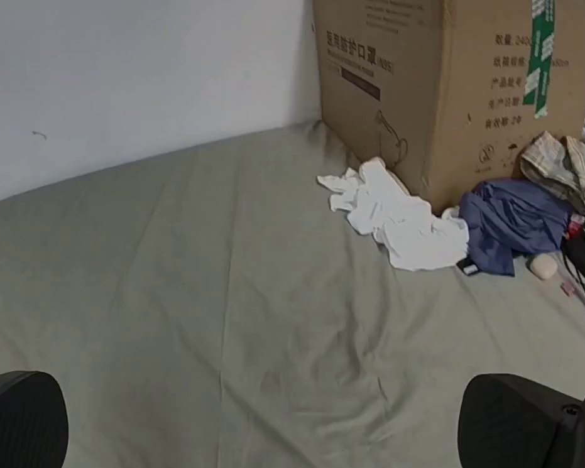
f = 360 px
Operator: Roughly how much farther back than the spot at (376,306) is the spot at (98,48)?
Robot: Around 26.0 cm deeper.
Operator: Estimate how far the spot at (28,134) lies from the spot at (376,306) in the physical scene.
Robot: I'd say 110.8 cm.
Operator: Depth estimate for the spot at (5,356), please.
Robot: Roughly 49.1 cm.
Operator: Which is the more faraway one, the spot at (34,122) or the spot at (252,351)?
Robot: The spot at (34,122), by depth.
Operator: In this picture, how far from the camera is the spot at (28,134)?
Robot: I'd estimate 89.6 cm.
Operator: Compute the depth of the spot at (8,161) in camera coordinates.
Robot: About 91.7 cm.
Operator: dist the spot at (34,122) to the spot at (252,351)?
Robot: Around 97.8 cm, point to point.
